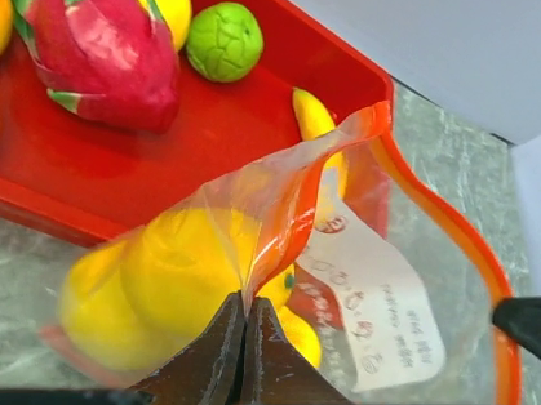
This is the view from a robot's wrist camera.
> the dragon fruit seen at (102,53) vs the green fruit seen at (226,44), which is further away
green fruit
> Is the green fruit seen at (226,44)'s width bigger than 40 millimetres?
yes
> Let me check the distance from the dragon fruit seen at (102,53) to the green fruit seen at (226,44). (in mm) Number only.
135
